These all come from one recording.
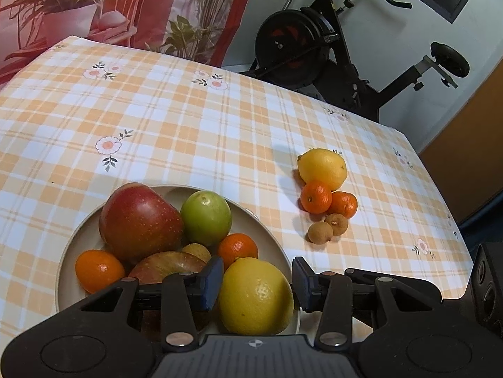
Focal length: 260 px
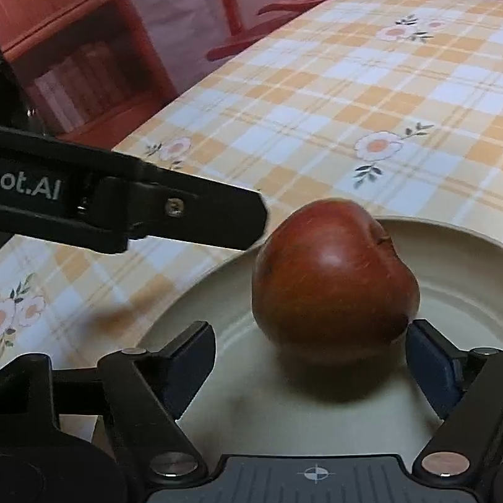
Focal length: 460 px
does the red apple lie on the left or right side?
Right
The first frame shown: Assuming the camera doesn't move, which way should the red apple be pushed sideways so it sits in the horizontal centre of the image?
Right
